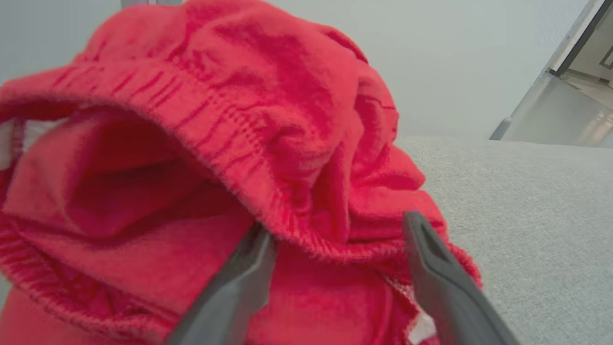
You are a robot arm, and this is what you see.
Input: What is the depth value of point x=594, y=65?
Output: approximately 130.0 inches
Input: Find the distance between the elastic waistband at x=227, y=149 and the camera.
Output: approximately 3.3 inches
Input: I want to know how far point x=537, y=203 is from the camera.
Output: approximately 11.8 inches
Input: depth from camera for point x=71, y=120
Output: approximately 3.6 inches
